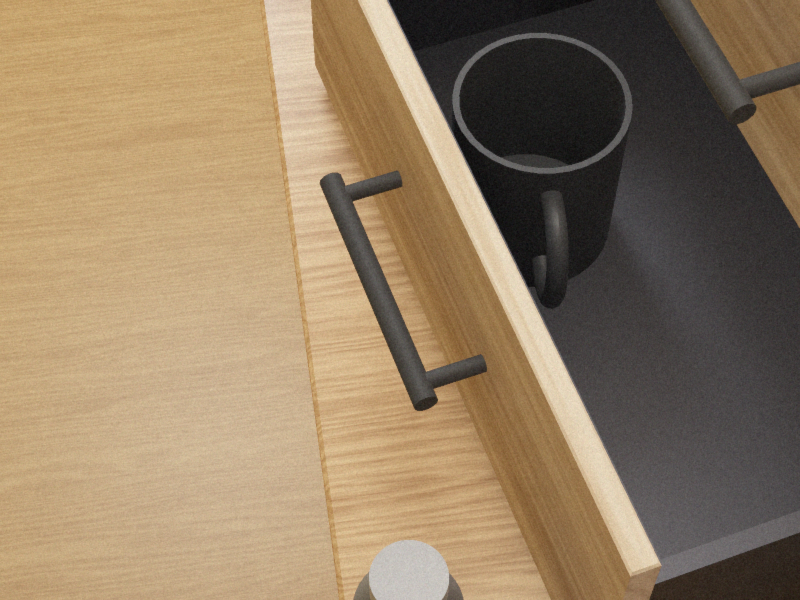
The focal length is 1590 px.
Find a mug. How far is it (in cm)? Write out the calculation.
Location: (545, 126)
Edge pixels: (506, 38), (605, 242)
Size in the image = sqrt((605 - 506)**2 + (242 - 38)**2) = 227 px
Actual size ~ 11.2 cm
Distance = focal length * actual size / size in the image = 1590 * 11.2 / 227 = 78.4 cm
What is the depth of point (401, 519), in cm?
71.9
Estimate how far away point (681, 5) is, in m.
0.587
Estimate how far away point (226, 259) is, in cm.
181.4
